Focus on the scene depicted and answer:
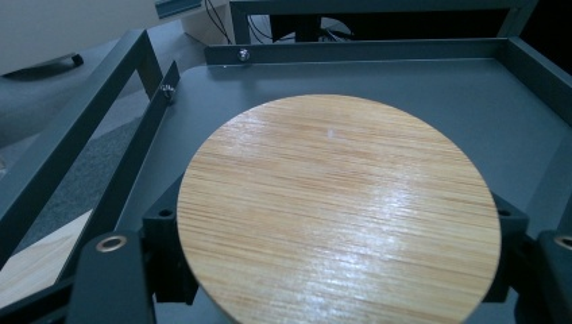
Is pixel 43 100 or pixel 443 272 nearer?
pixel 443 272

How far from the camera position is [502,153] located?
18.9 cm

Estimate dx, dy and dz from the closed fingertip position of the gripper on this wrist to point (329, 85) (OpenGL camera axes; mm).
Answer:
(28, 73, -136)

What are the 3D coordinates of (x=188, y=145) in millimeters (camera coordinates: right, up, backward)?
(-68, 12, -202)

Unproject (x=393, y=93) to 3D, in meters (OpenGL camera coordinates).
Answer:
(0.087, 0.056, -0.239)

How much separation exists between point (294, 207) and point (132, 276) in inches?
1.46

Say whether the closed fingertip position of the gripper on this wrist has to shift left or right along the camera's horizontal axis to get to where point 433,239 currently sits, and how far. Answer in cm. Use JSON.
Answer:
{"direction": "right", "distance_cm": 2.1}

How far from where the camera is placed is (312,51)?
0.890 ft

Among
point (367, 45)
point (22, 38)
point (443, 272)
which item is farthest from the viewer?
point (22, 38)

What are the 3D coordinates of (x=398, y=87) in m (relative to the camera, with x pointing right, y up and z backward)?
(0.094, 0.063, -0.245)

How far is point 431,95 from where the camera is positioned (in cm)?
23.6

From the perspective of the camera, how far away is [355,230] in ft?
0.207

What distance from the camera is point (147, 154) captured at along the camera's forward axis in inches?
7.73

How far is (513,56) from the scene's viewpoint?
9.91 inches

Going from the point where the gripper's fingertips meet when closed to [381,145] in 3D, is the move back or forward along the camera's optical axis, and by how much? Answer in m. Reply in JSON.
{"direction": "back", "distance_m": 0.036}

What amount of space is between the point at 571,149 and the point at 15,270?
449mm

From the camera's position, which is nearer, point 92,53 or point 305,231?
point 305,231

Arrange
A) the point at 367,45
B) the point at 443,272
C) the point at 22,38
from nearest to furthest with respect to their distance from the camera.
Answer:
the point at 443,272
the point at 367,45
the point at 22,38

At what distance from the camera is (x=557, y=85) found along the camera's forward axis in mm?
212

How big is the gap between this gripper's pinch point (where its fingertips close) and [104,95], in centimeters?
12.1

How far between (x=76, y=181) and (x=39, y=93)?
2.440 ft

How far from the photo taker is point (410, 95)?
0.778 ft

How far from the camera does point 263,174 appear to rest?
7.3 cm

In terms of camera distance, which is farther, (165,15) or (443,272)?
(165,15)

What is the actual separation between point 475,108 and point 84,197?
136.4 cm

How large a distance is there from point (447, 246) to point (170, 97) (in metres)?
0.225

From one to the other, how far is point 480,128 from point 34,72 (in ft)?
7.512
